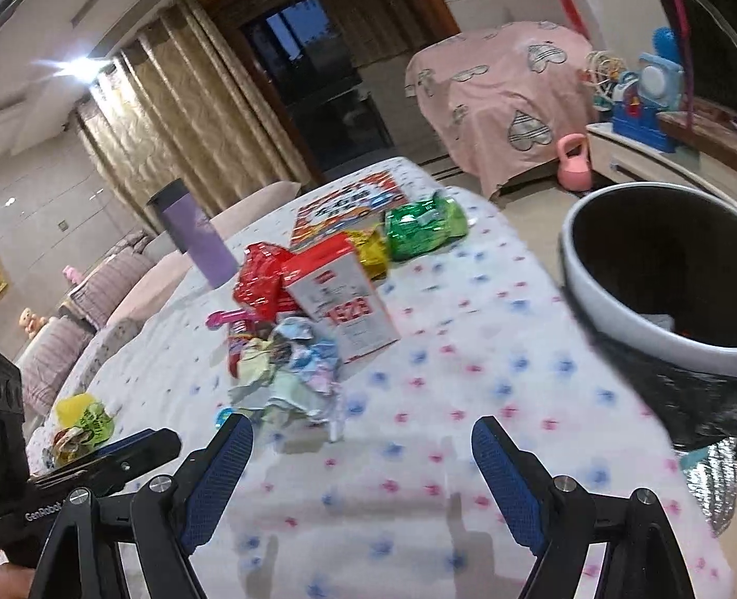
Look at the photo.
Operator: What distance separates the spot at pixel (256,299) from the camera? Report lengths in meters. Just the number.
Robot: 0.216
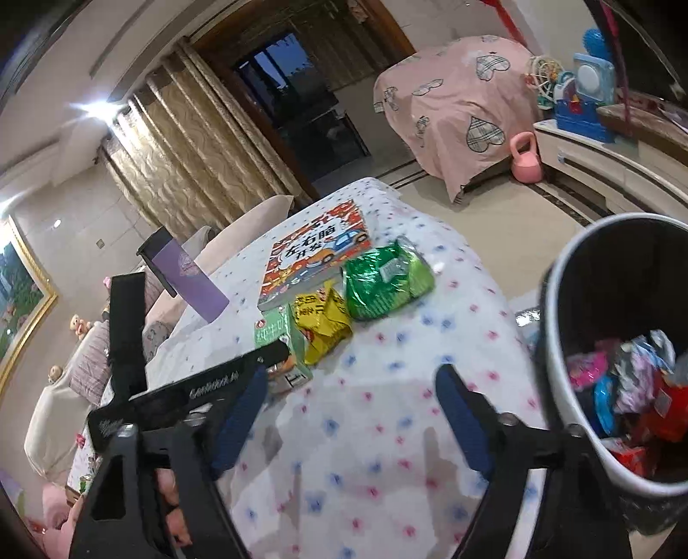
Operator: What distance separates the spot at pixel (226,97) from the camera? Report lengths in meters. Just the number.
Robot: 1.529
